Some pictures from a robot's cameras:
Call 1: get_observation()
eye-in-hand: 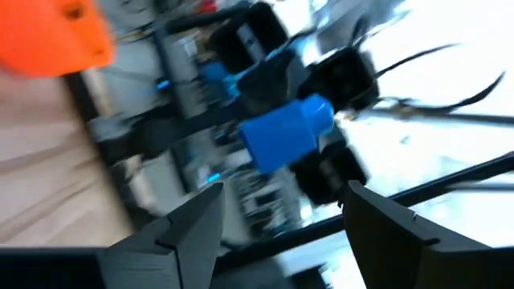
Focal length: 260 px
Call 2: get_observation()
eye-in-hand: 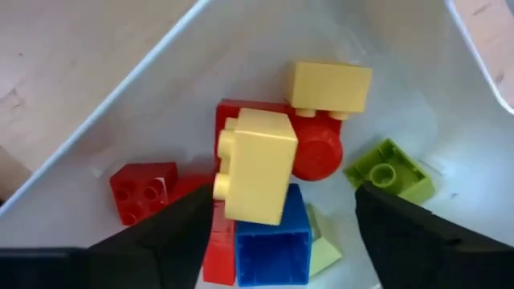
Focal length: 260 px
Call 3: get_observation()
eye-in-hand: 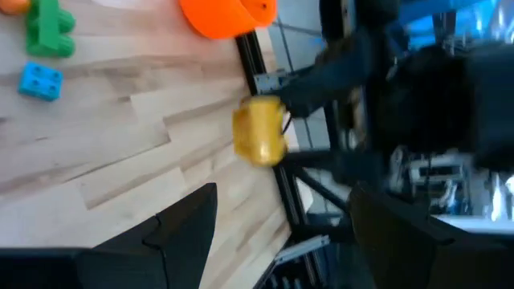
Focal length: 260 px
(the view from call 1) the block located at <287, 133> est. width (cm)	2.9
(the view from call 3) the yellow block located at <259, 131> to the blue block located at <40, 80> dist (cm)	28.2
